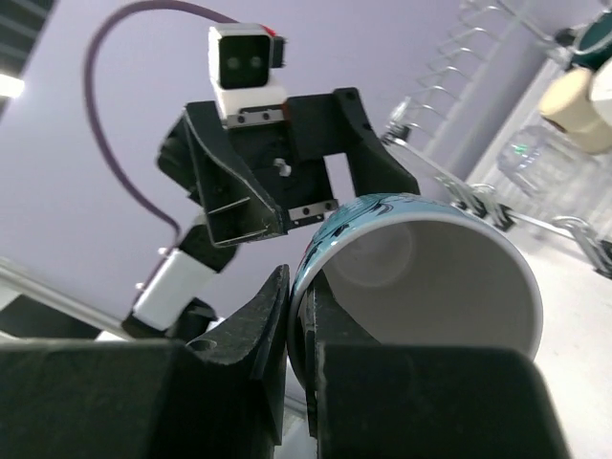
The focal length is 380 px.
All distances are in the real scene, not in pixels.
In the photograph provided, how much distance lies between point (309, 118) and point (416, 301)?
17.7 centimetres

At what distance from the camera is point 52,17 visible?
0.698 meters

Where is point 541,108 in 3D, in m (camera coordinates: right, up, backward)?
(0.289, 0.151, -0.471)

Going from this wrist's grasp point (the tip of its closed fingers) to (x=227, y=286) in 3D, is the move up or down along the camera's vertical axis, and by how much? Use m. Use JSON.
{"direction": "down", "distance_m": 0.113}

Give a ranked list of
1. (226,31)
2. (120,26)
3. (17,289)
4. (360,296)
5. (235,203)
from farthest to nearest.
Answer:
(17,289) > (120,26) > (226,31) > (235,203) > (360,296)

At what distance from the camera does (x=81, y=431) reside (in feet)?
0.096

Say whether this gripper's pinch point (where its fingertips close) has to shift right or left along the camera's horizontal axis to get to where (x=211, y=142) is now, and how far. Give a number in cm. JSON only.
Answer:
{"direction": "left", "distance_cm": 6.1}

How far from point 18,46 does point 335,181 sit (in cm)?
244.4

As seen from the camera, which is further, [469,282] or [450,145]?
[450,145]

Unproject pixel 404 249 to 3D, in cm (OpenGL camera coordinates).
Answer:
(4.8, -1.1, -20.0)

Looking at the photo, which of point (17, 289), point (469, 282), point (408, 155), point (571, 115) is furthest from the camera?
point (17, 289)

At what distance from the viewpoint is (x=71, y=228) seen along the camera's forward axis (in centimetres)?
77.9

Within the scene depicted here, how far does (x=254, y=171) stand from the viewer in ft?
0.923

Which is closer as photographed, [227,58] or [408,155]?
[227,58]

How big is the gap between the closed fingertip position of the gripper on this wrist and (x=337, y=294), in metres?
0.050

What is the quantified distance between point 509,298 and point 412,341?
5.0 cm

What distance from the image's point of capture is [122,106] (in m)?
0.738

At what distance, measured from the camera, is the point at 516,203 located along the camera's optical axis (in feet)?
2.041

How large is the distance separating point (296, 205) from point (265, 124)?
67 millimetres

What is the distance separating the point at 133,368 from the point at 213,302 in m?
0.853

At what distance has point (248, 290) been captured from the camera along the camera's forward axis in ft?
2.775

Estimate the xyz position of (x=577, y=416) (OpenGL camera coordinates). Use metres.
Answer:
(0.266, -0.190, -0.375)

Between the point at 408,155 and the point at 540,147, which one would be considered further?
the point at 408,155

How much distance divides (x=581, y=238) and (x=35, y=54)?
92.6 centimetres

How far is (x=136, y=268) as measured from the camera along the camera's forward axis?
2.658 ft

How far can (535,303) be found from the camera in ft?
0.411

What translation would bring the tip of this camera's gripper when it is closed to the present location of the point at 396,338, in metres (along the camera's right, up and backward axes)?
(0.044, -0.033, -0.026)
